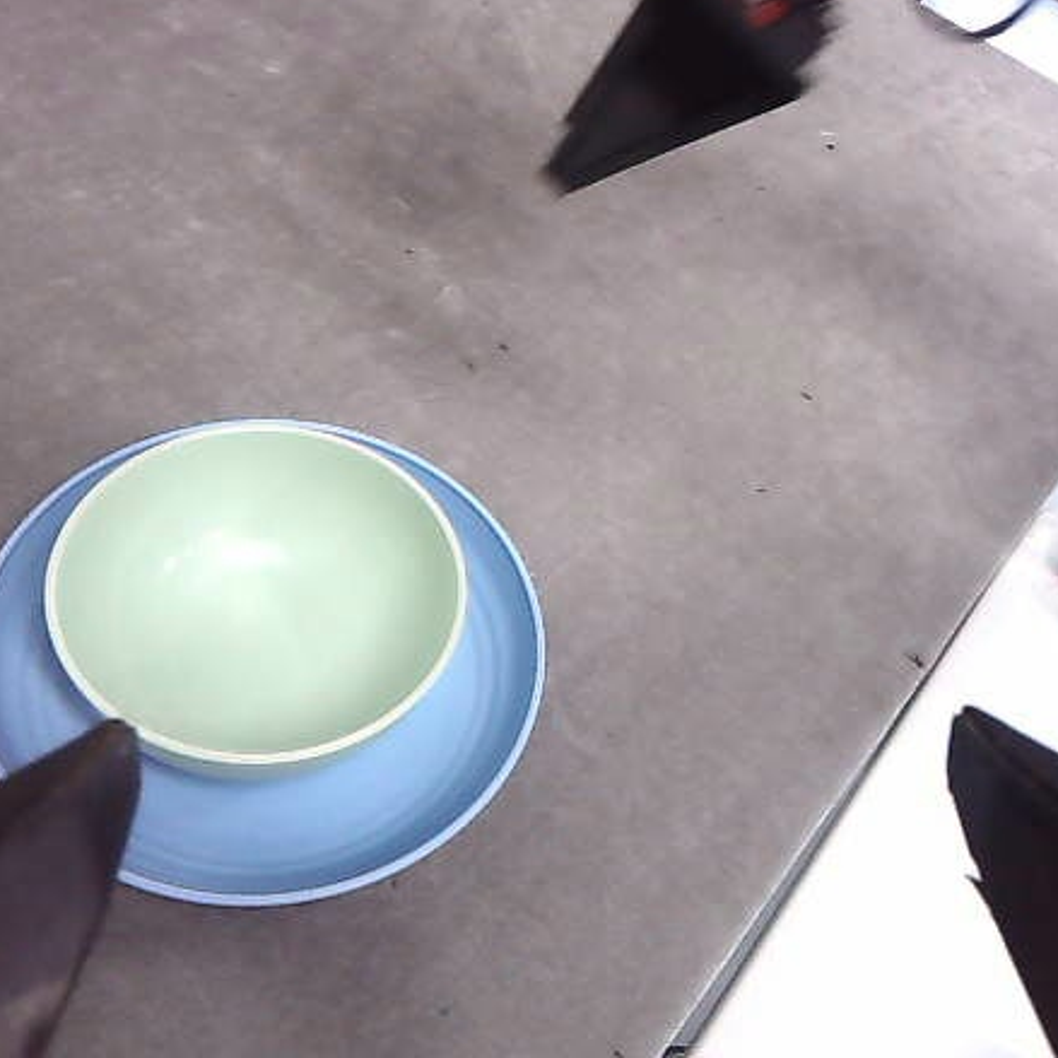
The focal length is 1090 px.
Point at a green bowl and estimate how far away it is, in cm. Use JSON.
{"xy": [254, 594], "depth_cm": 42.5}
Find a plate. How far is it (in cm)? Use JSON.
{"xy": [319, 830], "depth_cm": 37.4}
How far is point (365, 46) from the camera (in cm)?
70.3
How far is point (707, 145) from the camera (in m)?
0.723
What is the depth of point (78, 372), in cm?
48.4
